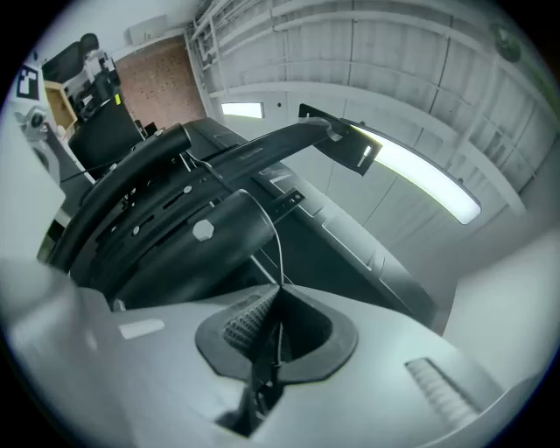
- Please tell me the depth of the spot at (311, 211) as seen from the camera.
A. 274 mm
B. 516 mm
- A.
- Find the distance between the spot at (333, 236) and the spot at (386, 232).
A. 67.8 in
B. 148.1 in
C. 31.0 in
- A.
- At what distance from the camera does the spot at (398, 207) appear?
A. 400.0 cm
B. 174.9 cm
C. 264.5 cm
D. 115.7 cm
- D.
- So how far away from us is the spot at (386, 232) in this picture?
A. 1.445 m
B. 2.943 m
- A.
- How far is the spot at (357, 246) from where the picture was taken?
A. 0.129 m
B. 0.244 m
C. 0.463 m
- B.
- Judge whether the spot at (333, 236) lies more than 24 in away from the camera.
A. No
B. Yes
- A.
